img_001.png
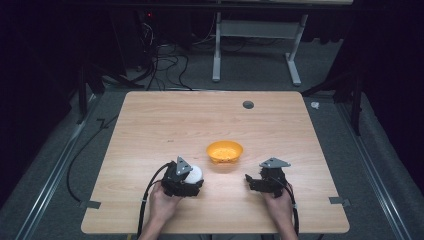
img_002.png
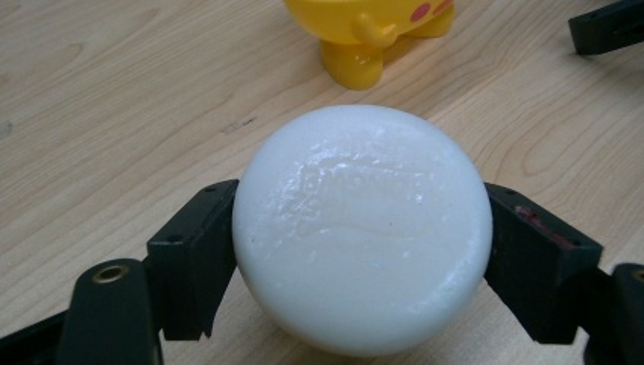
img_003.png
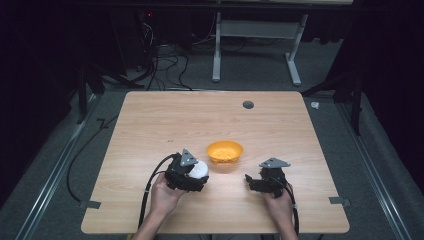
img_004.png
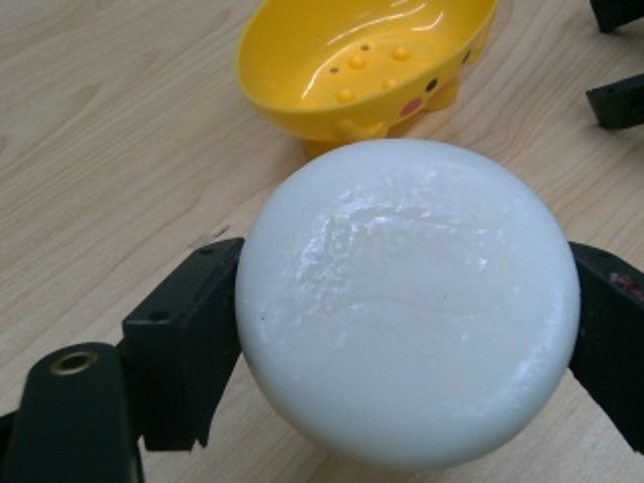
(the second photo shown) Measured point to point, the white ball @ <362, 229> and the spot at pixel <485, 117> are 0.127 m apart.
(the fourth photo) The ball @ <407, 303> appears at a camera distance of 0.074 m.
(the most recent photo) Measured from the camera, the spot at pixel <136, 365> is 0.069 m away.
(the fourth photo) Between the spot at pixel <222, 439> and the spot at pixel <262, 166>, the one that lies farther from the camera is the spot at pixel <262, 166>.
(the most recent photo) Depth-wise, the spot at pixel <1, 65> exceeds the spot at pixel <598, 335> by 0.168 m.
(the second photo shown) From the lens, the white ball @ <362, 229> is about 0.074 m away.
